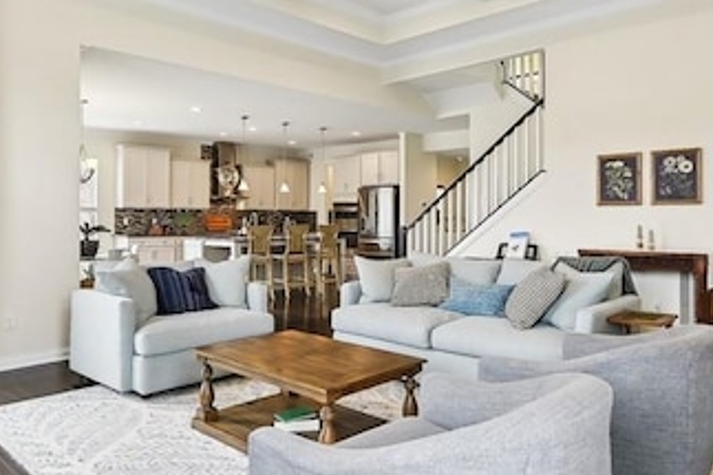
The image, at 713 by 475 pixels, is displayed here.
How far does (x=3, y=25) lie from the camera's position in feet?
16.0

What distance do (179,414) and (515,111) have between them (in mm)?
5833

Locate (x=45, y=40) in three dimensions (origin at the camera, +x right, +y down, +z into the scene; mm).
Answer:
(-2563, -1643, 5096)

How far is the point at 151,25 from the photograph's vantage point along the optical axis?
5785 millimetres

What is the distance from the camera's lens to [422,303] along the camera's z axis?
16.3 feet

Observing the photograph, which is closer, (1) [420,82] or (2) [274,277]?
(1) [420,82]

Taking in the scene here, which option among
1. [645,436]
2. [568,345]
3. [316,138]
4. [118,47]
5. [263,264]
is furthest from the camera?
[316,138]

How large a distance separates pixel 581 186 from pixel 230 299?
375 centimetres

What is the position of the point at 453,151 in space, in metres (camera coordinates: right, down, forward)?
(1.73, -1.52, 10.24)

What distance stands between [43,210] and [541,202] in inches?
191

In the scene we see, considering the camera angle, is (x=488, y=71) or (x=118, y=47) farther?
(x=488, y=71)

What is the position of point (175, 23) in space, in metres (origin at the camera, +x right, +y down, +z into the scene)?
(-1.76, -2.12, 5.94)

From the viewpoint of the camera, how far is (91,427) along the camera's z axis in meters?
3.63

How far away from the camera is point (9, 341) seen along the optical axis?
16.3 ft

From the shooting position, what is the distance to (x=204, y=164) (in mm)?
11883

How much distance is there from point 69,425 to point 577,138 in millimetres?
5244

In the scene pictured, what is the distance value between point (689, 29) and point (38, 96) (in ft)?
18.9

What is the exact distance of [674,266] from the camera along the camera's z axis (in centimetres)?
510

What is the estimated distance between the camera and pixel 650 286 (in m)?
5.57

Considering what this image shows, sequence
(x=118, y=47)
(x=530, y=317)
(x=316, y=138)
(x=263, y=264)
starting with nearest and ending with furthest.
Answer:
1. (x=530, y=317)
2. (x=118, y=47)
3. (x=263, y=264)
4. (x=316, y=138)

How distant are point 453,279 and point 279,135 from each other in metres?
7.00

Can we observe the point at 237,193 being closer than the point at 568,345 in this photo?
No

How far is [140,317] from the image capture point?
4.50m
